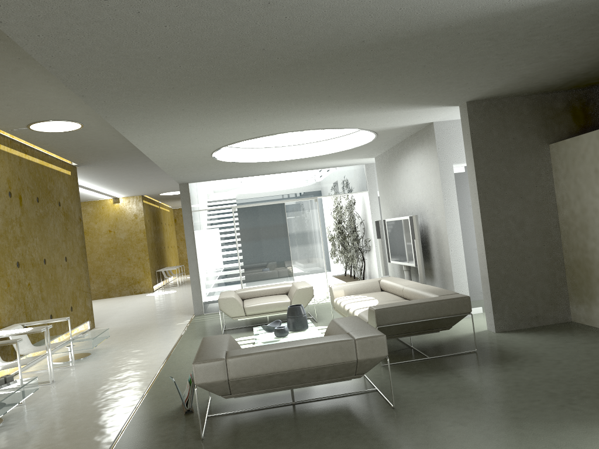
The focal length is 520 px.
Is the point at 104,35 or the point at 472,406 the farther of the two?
the point at 472,406

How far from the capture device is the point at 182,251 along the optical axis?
25363 millimetres

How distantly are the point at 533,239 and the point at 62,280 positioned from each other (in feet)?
24.6

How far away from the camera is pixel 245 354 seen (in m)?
3.86

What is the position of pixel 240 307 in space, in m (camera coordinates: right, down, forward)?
(-0.91, 1.27, 7.93)

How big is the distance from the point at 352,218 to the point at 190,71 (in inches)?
328

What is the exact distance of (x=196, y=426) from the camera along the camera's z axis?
411cm

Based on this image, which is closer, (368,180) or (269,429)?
(269,429)

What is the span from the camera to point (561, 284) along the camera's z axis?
610 cm

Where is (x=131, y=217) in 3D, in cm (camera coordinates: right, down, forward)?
(-562, -23, 1741)

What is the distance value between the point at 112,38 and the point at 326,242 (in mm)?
14259

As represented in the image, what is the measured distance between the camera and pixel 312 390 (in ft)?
15.4

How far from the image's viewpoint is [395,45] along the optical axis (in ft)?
12.5

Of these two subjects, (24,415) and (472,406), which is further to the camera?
(24,415)

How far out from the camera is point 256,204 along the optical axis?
10683mm

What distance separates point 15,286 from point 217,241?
13.7 ft

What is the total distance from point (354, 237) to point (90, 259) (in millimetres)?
9943

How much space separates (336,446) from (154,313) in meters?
9.07

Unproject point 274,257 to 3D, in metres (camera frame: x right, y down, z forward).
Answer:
(-0.53, 0.68, 10.72)

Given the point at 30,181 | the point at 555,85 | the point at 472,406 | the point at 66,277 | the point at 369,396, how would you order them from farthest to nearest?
1. the point at 66,277
2. the point at 30,181
3. the point at 555,85
4. the point at 369,396
5. the point at 472,406

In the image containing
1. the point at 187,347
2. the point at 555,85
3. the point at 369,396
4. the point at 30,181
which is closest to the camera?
the point at 369,396

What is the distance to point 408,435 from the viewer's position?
3457mm

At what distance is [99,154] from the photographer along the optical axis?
31.3ft
